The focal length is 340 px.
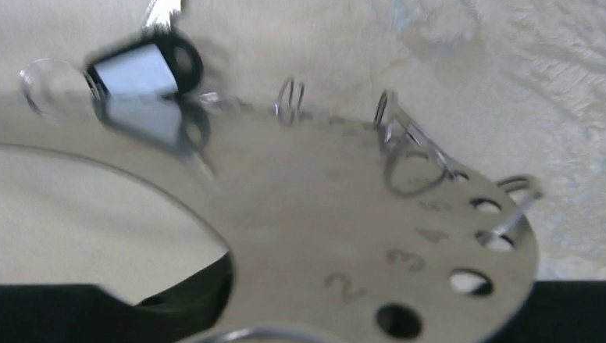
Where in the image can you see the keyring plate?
(333,217)

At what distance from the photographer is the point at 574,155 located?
5.86 inches

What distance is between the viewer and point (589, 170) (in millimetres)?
152

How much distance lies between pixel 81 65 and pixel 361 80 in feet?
0.34

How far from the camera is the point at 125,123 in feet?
0.40

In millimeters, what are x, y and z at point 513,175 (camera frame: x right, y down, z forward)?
(94, 2, 151)

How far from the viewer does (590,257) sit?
0.17 meters

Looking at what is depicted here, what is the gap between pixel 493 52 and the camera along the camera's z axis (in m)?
0.13

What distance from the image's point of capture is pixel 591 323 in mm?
44

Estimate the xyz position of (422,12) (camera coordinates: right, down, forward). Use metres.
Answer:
(0.043, -0.058, 0.123)

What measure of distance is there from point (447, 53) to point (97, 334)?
137mm

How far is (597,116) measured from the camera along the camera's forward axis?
143 millimetres

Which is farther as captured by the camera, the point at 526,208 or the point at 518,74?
the point at 526,208

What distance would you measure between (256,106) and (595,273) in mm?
195

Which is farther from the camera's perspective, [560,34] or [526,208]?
[526,208]

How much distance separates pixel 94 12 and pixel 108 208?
0.08 m

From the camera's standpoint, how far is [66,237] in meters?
0.15
